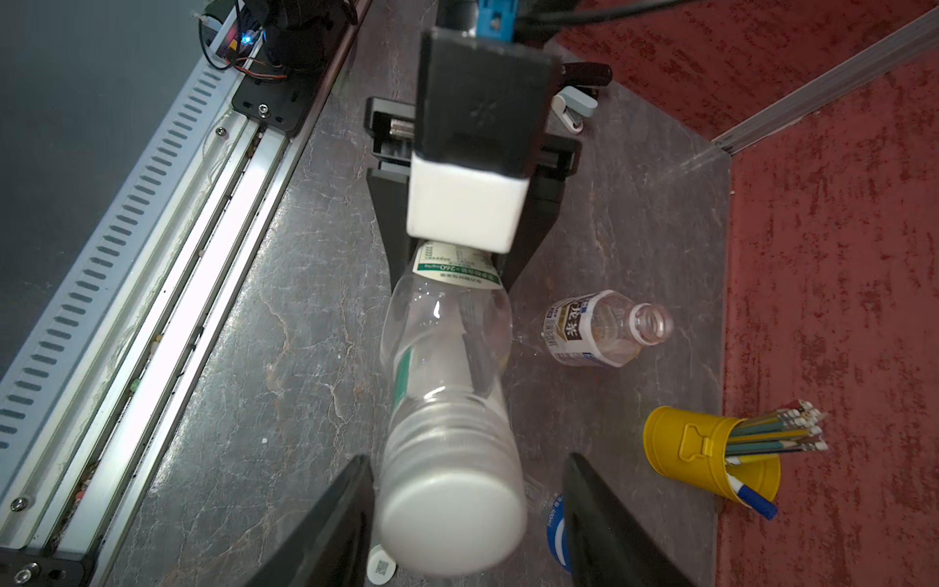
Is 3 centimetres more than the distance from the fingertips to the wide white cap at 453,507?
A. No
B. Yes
B.
